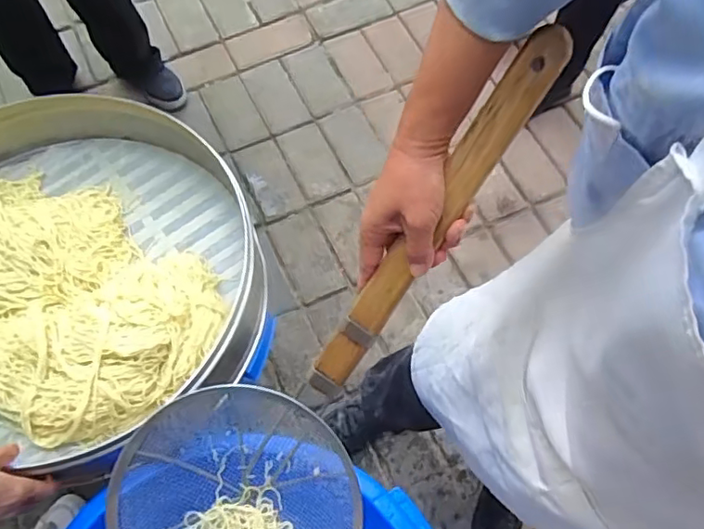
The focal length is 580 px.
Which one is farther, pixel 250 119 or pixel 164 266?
pixel 250 119

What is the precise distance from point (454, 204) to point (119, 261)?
0.551 m

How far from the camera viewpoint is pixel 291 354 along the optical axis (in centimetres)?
134.2

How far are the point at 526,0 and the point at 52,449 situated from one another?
0.716m

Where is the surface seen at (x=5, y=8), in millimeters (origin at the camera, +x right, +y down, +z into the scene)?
(-841, -601, 1505)

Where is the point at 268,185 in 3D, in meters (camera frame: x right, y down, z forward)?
(-0.224, -0.198, 1.594)

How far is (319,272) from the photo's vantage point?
1.459 m

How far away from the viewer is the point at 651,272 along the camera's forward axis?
25.1 cm

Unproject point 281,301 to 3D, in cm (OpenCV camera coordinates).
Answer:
(-17.5, 10.0, 143.2)

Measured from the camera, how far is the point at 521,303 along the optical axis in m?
0.544

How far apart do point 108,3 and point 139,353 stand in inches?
48.34

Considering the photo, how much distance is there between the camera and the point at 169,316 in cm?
76.3

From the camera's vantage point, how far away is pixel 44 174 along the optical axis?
36.55 inches

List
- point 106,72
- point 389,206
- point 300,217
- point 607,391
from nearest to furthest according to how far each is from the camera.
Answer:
point 607,391 → point 389,206 → point 300,217 → point 106,72

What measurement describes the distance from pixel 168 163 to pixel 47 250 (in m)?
0.232

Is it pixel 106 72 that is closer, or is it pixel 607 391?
pixel 607 391

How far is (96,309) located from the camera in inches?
29.76

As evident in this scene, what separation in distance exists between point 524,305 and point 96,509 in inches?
22.88

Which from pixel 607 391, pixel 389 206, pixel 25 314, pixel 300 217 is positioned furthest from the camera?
pixel 300 217

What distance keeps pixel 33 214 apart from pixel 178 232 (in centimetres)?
19.9

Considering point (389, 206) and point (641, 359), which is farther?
point (389, 206)

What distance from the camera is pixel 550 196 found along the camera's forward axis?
155.0 cm

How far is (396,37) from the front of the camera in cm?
182.3
